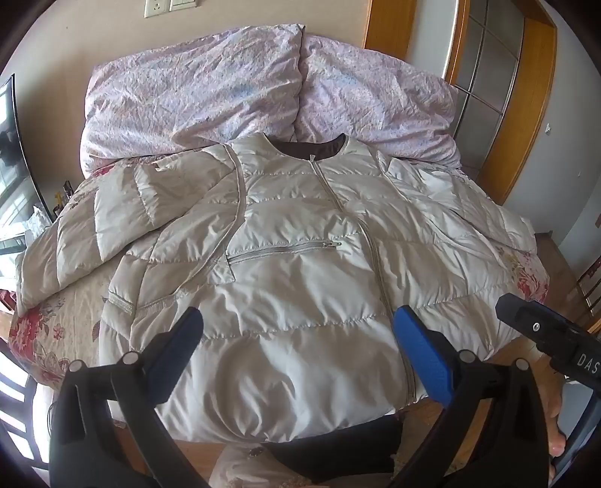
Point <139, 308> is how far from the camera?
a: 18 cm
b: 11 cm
a
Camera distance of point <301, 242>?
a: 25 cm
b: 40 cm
a
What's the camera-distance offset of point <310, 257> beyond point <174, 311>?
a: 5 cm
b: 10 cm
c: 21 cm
a
